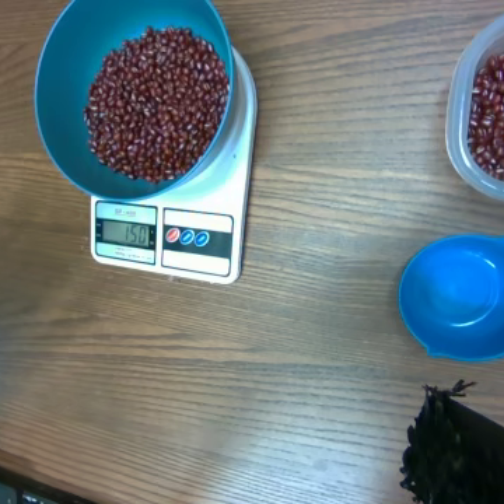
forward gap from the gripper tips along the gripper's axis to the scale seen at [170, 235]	31 centimeters
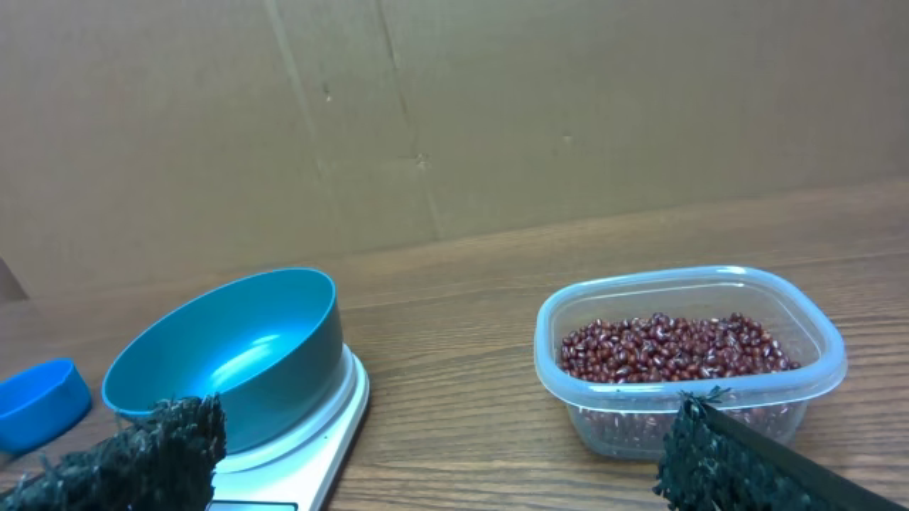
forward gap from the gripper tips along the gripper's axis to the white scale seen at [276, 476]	14 centimeters
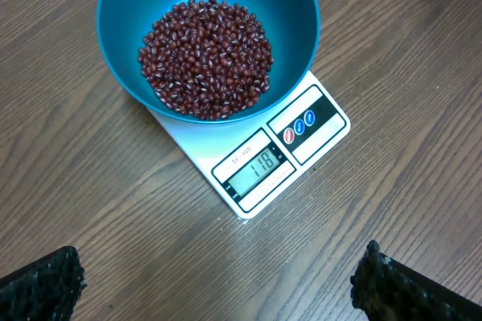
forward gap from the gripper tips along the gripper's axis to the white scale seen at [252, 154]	19 centimeters
